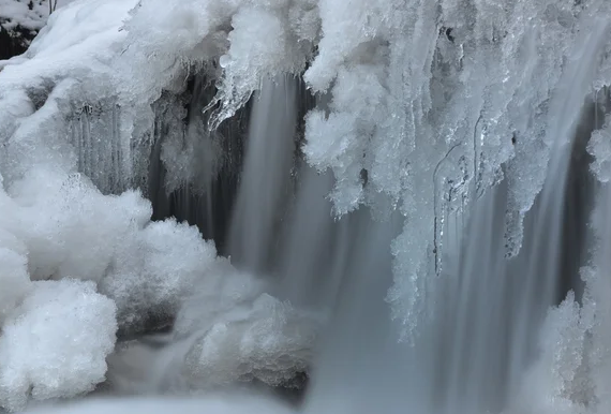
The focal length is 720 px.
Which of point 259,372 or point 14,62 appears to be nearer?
point 259,372

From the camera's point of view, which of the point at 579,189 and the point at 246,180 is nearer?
the point at 579,189

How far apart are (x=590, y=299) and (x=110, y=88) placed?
1942 millimetres

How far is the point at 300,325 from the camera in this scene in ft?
9.04

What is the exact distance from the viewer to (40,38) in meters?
4.11

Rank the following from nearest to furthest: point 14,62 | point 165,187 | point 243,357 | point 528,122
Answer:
1. point 528,122
2. point 243,357
3. point 165,187
4. point 14,62

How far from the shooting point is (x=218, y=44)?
2741 millimetres

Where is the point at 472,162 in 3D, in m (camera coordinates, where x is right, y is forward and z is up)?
(0.50, 2.15, 0.13)

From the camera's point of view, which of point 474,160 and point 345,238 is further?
point 345,238

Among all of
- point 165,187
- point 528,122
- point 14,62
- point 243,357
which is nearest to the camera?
point 528,122

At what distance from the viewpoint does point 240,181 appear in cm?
308

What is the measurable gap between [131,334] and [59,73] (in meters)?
1.10

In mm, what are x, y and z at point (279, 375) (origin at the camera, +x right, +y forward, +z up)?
(-96, 2637, -615)

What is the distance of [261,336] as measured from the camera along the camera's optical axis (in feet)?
8.72

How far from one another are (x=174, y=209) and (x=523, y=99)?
1.65 metres

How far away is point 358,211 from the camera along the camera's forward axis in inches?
111

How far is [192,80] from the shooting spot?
2.99 metres

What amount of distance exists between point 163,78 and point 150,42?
165mm

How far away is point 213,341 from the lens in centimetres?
259

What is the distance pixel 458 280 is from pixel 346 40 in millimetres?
900

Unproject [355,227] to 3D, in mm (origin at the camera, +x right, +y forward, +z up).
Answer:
(196, 2842, -82)

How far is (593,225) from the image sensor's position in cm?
223

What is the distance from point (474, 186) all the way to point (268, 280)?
111 centimetres
